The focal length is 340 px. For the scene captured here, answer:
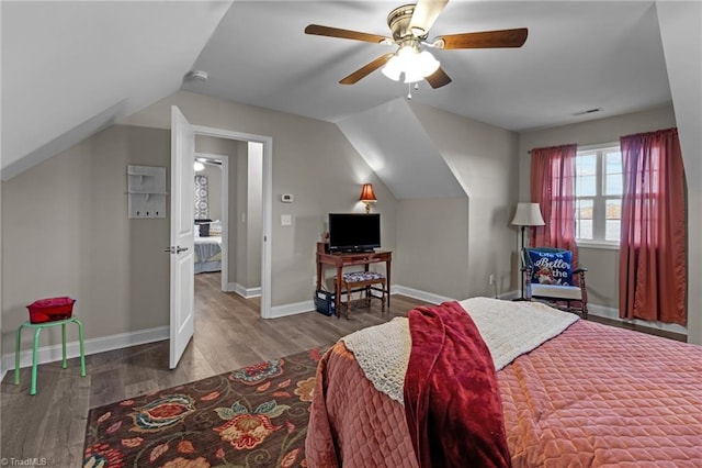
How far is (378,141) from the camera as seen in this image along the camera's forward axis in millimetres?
4332

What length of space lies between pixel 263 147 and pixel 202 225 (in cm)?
517

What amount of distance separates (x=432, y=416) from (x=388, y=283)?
3.37 meters

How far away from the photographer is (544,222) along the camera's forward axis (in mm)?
4523

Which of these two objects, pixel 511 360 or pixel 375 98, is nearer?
pixel 511 360

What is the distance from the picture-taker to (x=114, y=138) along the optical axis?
9.61 ft

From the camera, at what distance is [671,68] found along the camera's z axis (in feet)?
7.11

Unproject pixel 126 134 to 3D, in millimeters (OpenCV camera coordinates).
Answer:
(-1988, -880, 2980)

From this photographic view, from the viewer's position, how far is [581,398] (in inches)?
43.8

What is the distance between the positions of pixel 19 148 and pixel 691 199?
15.9 feet

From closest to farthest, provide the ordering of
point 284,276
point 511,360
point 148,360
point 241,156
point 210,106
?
point 511,360 → point 148,360 → point 210,106 → point 284,276 → point 241,156

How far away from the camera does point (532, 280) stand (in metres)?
4.02

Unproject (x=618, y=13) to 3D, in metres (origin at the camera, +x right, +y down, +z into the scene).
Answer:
(1.59, -1.31, 2.00)

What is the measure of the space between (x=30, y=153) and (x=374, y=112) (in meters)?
3.07

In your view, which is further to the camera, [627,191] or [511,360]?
[627,191]

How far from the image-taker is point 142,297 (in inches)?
123

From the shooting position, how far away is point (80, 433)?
6.14 ft

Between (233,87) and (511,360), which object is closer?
(511,360)

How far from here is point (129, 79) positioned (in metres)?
2.16

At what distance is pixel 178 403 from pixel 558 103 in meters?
4.40

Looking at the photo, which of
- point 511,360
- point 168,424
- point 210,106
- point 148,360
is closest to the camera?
point 511,360

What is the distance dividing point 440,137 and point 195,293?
13.7 ft

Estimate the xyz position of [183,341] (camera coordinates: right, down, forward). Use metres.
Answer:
(-1.45, 0.93, 2.91)
